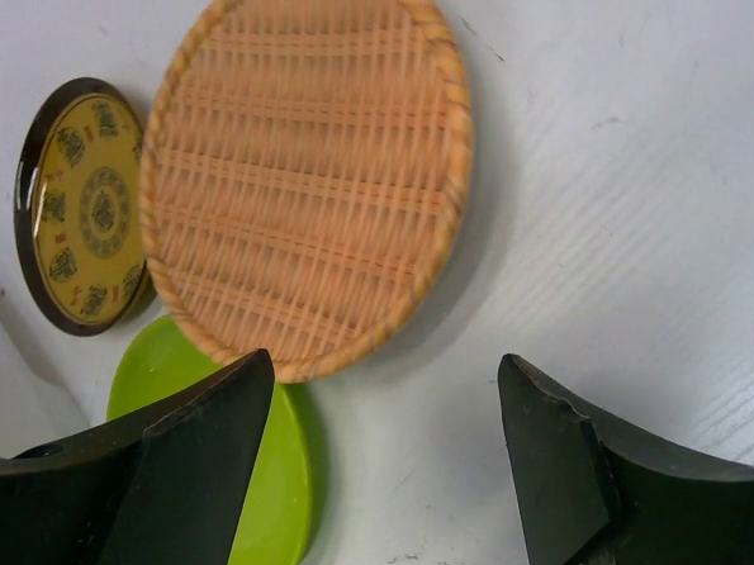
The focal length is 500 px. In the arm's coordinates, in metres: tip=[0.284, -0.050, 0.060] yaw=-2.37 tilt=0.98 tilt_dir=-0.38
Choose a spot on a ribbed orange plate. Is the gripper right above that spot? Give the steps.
Ribbed orange plate: pixel (306, 167)
Going straight down, the gripper lands at: (458, 351)
Error right in the image ≈ -0.064 m
Error up in the image ≈ 0.076 m
Image right, in the arm's axes = (cos(yaw), sin(yaw)) = (cos(-2.37), sin(-2.37)) = (-0.717, -0.697)
Image up, in the arm's axes = (-sin(yaw), cos(yaw)) = (0.697, -0.717)
Move = error right × image right + error up × image up = -0.064 × (-0.717, -0.697) + 0.076 × (0.697, -0.717) = (0.099, -0.010) m
Target = tip + move = (0.284, -0.050) + (0.099, -0.010) = (0.383, -0.060) m
Length of the move = √(0.099² + (-0.010)²) = 0.100 m
Lined up (within 0.02 m)? 0.100 ≥ 0.02, so no
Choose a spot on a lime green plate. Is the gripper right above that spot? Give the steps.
Lime green plate: pixel (161, 361)
Going straight down, the gripper lands at: (458, 351)
Error right in the image ≈ -0.169 m
Error up in the image ≈ -0.014 m
Image right, in the arm's axes = (cos(yaw), sin(yaw)) = (cos(-2.37), sin(-2.37)) = (-0.717, -0.697)
Image up, in the arm's axes = (-sin(yaw), cos(yaw)) = (0.697, -0.717)
Move = error right × image right + error up × image up = -0.169 × (-0.717, -0.697) + (-0.014) × (0.697, -0.717) = (0.111, 0.128) m
Target = tip + move = (0.284, -0.050) + (0.111, 0.128) = (0.395, 0.078) m
Length of the move = √(0.111² + 0.128²) = 0.169 m
Lined up (within 0.02 m)? 0.169 ≥ 0.02, so no
